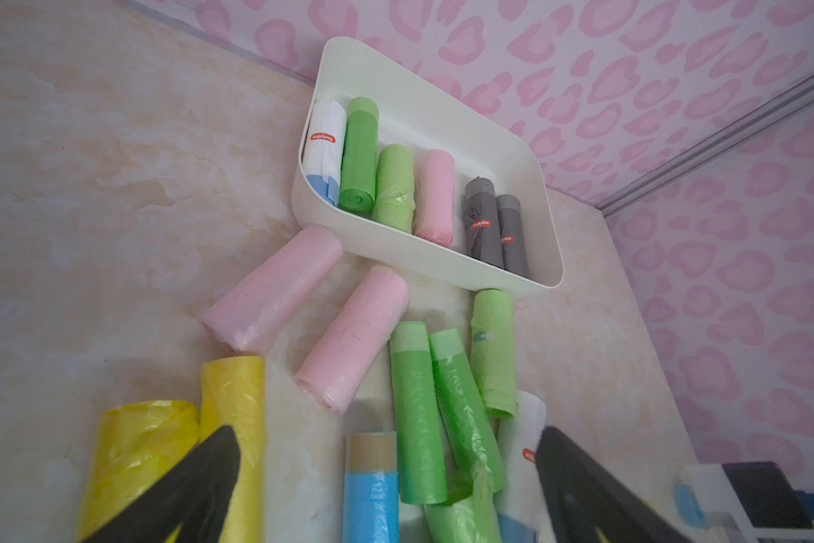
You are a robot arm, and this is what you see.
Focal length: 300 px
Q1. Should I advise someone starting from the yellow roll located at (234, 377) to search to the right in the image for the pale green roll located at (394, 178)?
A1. Yes.

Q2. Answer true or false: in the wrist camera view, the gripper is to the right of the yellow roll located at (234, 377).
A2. True.

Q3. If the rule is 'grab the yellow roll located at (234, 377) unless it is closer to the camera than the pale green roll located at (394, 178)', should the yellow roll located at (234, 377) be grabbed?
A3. No.

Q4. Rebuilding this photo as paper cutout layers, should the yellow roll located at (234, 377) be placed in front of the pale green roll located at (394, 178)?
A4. Yes.

